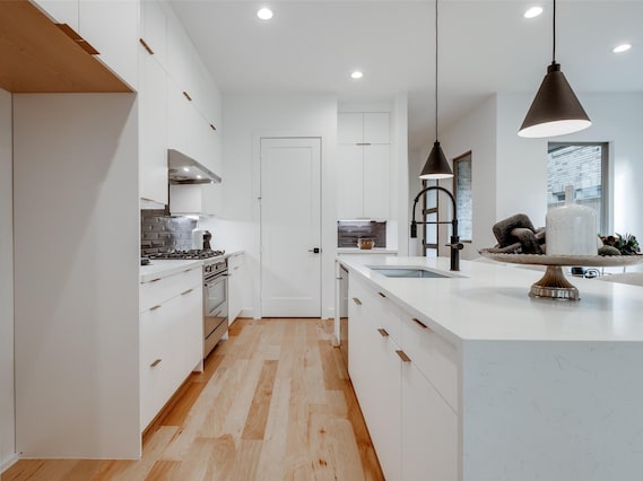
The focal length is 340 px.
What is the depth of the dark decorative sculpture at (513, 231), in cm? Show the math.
Endpoints: (493, 233), (545, 233)
Real size ≈ 17.9 cm
Size in pixels = 545 - 493 = 52 px
Distance = focal length * real size / size in pixels = 340 * 17.9 / 52 = 117.0 cm
